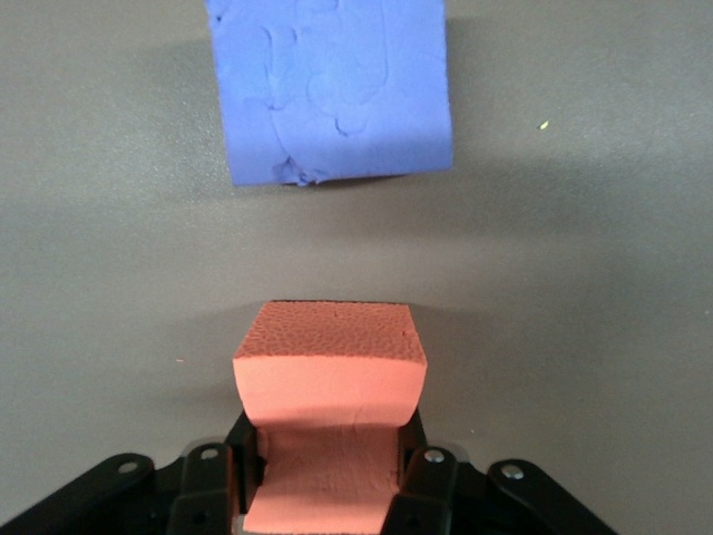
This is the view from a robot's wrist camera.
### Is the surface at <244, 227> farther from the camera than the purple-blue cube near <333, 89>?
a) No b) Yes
b) Yes

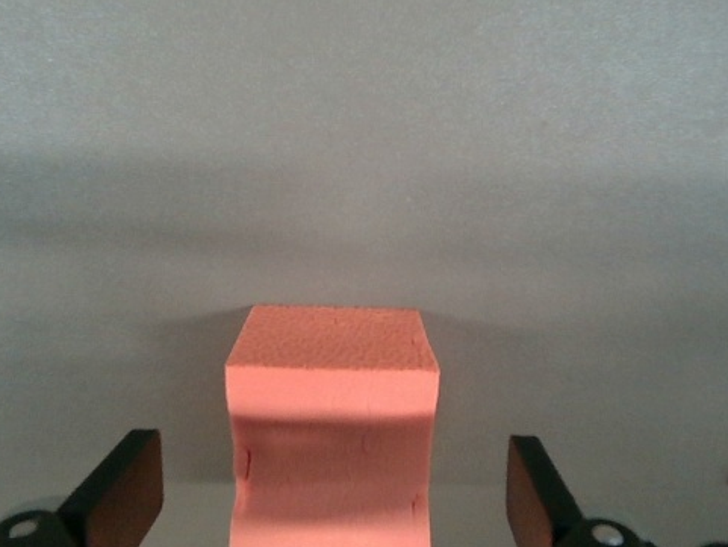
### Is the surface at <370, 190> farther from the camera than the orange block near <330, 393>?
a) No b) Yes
b) Yes

